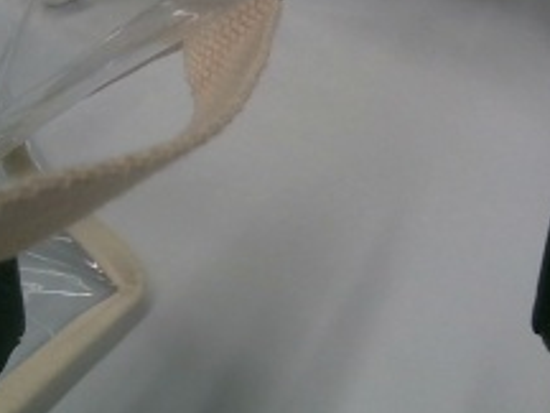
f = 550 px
Depth check: which is nearer the camera, point column 230, row 373 or point column 115, row 115?
point column 230, row 373
How far is point column 143, row 197 from where the picture was taken?
roughly 20.4 cm
how far away is point column 166, row 59 from point column 143, row 197
roughly 8.7 cm
Point column 166, row 59 is how far from the camera?
roughly 26.0 cm
What's the depth of point column 342, row 136 in this frame?
roughly 25.6 cm
Estimate how far from the lens point column 426, row 358 is.
roughly 19.3 cm
What is the depth value of point column 67, row 396?
roughly 15.2 cm
Length of the straight line joining point column 426, row 358 and point column 115, row 115?
roughly 15.2 cm
